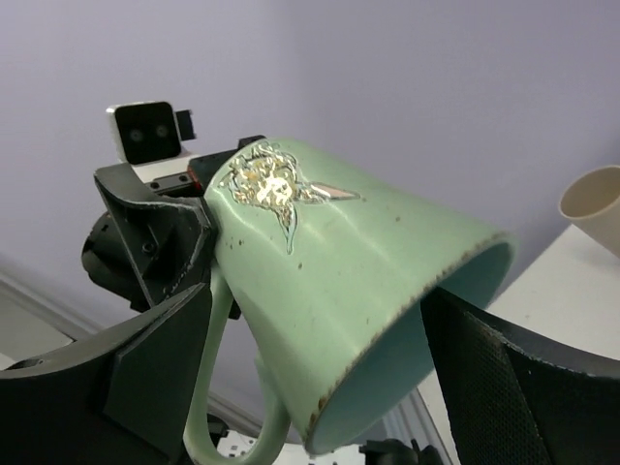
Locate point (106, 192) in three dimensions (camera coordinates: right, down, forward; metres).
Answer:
(-0.120, -0.026, 0.214)

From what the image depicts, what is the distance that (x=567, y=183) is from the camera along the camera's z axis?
2.219 feet

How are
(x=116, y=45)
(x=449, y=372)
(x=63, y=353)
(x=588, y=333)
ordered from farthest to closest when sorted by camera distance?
(x=116, y=45)
(x=588, y=333)
(x=449, y=372)
(x=63, y=353)

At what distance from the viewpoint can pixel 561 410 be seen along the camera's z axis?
6.2cm

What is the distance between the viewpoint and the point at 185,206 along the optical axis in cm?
16.5

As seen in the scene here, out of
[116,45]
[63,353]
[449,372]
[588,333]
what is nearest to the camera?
[63,353]

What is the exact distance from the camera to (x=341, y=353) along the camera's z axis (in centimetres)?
10.4

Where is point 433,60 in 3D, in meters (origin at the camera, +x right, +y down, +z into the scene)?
(0.184, -0.282, 0.600)

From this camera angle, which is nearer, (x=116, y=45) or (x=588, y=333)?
(x=588, y=333)

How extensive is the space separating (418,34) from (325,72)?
0.16 m

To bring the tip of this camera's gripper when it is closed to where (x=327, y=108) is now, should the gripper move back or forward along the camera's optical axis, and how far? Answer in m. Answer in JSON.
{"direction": "forward", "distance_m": 0.464}

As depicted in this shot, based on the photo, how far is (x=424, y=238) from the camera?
0.373 ft

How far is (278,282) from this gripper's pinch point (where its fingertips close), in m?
0.02

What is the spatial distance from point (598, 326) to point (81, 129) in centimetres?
81.7

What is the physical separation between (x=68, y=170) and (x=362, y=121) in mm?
492

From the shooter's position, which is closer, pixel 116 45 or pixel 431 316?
pixel 431 316

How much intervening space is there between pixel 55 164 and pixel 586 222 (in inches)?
31.05

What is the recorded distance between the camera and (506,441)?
0.08 m

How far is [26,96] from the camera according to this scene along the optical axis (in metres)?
0.59

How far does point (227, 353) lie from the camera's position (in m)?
0.76

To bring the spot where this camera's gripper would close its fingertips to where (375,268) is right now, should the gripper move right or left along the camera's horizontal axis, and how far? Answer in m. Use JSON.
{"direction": "right", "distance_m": 0.018}

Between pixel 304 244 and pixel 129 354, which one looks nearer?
pixel 129 354

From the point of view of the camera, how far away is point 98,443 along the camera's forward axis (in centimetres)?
7.4

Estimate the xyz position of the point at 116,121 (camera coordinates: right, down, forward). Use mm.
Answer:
(-135, -78, 253)

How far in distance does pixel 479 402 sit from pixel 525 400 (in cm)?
2.4

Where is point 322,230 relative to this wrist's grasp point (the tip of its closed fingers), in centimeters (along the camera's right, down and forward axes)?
(0.3, -2.1, -2.0)
